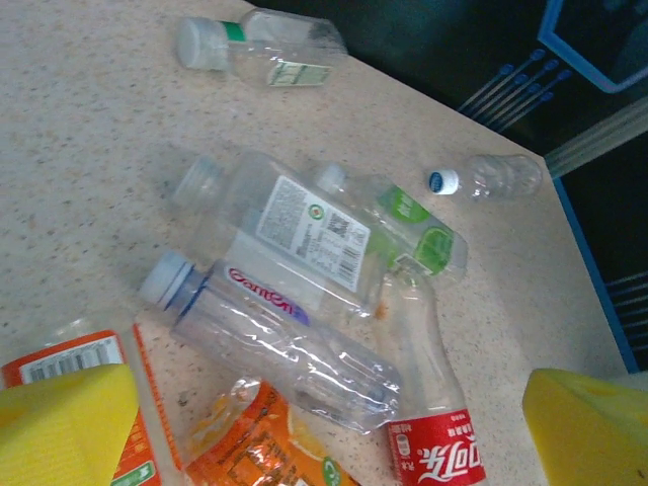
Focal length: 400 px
### Seen in this image, does the gripper lie left or right of the orange-and-white label near column 76, row 359?
right

### Is the red cola label near column 425, row 435 hovering to the left of the claw?
no

### Relative to the orange-and-white label near column 76, row 359, where is the orange juice bottle near column 258, row 451 along the camera's left/right, up/down and forward/back axes? (Unit: inches) Positive means right and down and forward.
2.9, 2.1, 1.0

### which direction does the pale blue cap near column 166, row 279 need to go to line up with the gripper, right or left as seen in the picture?
right

### For the orange juice bottle near column 258, row 451 to reach the pale blue cap near column 166, row 279, which vertical direction in the image does it need to move?
up

